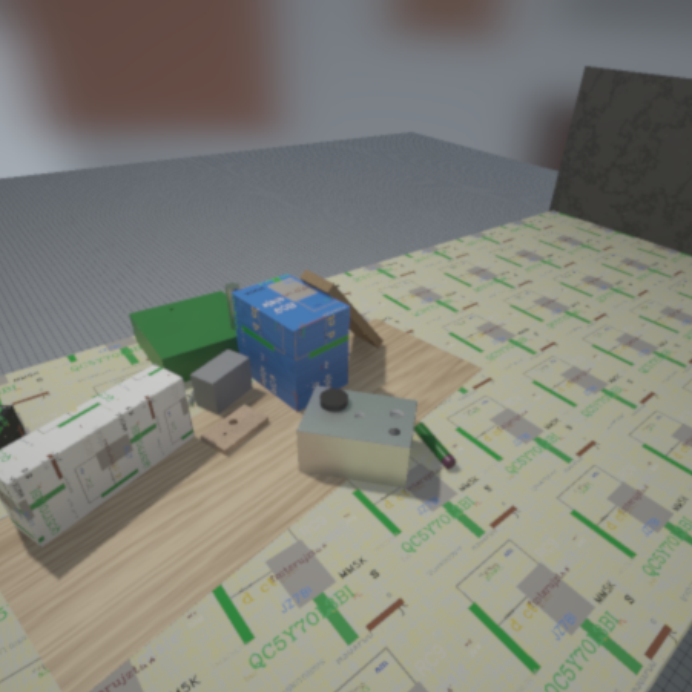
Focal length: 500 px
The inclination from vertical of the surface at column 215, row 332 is 90°.
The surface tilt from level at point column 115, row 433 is 90°.
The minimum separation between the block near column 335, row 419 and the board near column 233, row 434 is 2.4 inches.
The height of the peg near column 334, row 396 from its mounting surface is 0.4 inches.
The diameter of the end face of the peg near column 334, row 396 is 1.3 inches.
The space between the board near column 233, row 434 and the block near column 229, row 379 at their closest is 0.8 inches.
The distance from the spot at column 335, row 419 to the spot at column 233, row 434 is 5.4 inches.
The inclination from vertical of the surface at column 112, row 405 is 90°.
